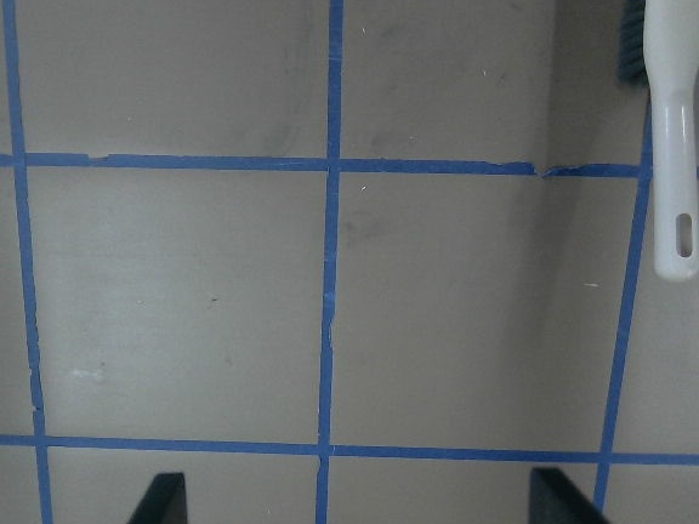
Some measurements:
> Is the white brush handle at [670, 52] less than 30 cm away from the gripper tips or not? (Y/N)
N
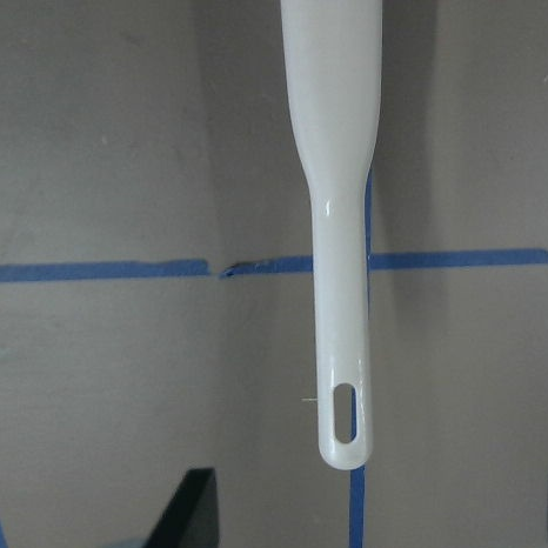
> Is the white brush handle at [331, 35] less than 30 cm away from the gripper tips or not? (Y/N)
Y
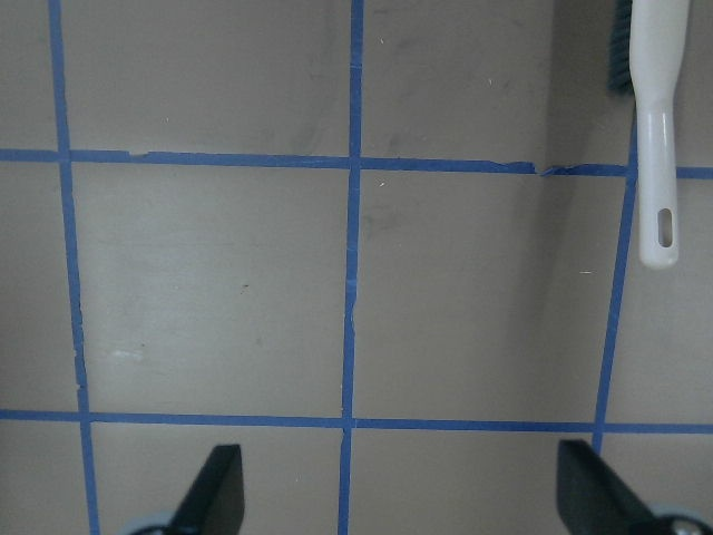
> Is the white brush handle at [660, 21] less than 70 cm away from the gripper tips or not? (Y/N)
Y
